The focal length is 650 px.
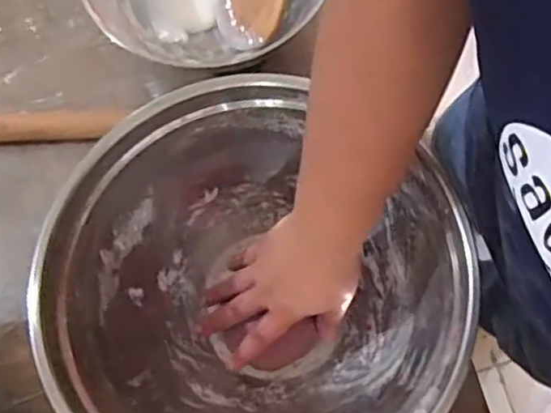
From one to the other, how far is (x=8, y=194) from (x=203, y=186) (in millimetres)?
212

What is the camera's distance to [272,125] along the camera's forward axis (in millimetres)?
554

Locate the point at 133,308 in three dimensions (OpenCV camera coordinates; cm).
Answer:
(-12.2, 9.0, 58.7)

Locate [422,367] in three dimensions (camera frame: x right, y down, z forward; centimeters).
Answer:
(11.8, 12.8, 50.3)

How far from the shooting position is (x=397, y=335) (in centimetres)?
56.3

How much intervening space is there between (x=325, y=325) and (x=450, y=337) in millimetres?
119

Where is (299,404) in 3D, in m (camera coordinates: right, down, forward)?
(0.024, 0.178, 0.580)

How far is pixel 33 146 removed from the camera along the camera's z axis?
0.685 metres

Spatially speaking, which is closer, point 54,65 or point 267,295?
point 267,295

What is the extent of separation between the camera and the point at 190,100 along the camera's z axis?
0.511 m

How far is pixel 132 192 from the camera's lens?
0.551 meters

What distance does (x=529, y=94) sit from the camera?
0.205m

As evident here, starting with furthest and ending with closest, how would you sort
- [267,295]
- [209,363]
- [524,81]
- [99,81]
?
[99,81], [209,363], [267,295], [524,81]

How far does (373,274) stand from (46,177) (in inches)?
13.39

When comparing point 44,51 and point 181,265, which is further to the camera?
point 44,51

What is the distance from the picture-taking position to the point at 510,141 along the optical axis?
0.227 m

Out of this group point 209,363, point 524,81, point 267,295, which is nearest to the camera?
point 524,81

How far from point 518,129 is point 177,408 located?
42.4cm

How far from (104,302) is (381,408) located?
246mm

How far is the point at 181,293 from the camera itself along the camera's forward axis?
0.616 m

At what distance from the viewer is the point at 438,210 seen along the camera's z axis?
1.603ft

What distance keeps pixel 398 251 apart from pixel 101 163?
0.260 metres

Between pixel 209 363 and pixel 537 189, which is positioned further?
pixel 209 363
